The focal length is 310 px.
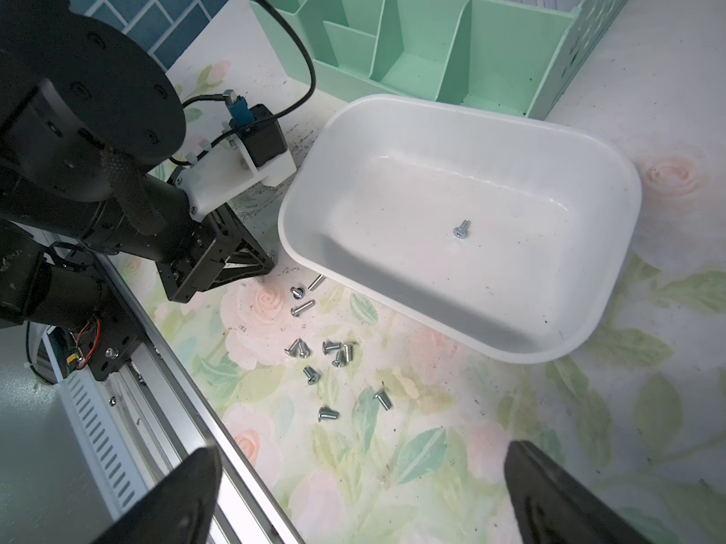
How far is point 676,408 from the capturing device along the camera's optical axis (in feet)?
0.699

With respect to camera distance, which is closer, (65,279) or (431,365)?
(431,365)

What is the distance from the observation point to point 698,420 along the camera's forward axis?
20.9 cm

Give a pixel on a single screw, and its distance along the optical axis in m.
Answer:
[462, 230], 0.286 m

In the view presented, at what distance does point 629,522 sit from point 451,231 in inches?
8.93

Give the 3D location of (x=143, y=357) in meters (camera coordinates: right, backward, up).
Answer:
(-0.254, -0.343, -0.093)

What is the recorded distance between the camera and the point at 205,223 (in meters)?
0.234

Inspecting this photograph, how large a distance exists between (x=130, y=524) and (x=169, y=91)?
0.165m

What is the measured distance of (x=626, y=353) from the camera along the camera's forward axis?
230mm

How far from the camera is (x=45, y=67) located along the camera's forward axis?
120mm

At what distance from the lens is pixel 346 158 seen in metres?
0.325

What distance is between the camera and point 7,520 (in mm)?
318

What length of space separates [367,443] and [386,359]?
67 mm

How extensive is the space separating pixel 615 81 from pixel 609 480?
320 mm

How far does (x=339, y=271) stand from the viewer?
0.309 meters

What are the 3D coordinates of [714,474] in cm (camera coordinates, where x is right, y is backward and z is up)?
(22.3, -19.8, -12.0)

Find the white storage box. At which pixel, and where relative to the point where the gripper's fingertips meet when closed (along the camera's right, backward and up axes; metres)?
(480, 117), offset (0.095, -0.155, 0.167)

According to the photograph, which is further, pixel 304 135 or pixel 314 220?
pixel 304 135

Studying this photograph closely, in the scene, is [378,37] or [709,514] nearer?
[709,514]
